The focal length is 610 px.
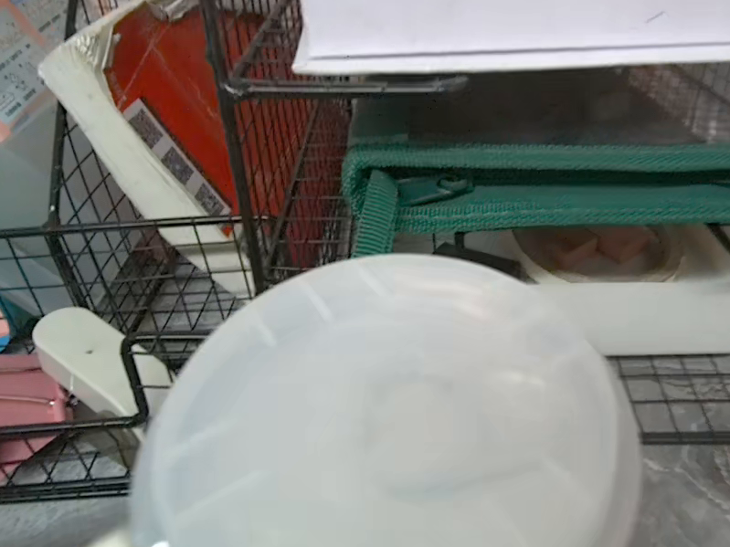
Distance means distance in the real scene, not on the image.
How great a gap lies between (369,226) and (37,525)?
0.563ft

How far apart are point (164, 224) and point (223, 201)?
40 millimetres

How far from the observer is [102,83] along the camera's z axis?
0.872 feet

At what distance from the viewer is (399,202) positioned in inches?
7.88

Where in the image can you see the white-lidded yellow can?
(385, 440)

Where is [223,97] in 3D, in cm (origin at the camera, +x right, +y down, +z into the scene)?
(-3.5, -4.4, 16.9)

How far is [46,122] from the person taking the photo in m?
0.33

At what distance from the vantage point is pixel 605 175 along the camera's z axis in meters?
0.19

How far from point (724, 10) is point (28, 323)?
311 millimetres

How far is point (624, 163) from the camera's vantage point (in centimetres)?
18.7

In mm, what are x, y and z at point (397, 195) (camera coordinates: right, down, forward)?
(12, -24, 199)

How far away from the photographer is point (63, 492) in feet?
0.90

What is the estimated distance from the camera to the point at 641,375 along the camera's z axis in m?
0.26

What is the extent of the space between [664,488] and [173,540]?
0.21 metres

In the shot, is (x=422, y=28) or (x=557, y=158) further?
(x=557, y=158)

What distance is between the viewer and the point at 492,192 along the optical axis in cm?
20.1

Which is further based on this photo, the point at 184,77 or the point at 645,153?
the point at 184,77

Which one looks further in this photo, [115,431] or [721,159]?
[115,431]
